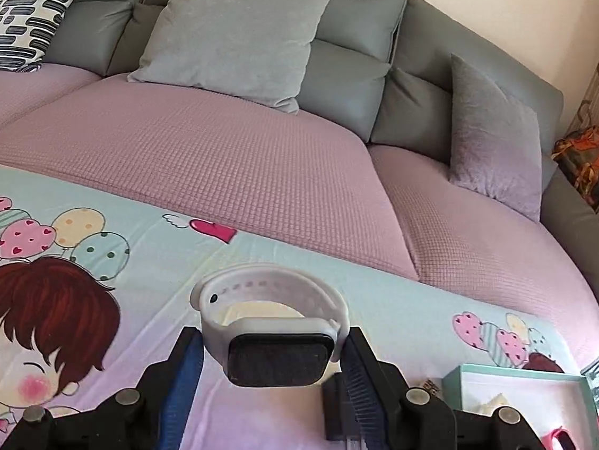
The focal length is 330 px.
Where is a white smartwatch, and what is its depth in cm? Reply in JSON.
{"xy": [259, 352], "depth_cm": 10.5}
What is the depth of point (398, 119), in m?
0.816
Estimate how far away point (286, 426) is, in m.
0.219
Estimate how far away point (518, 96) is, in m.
0.764
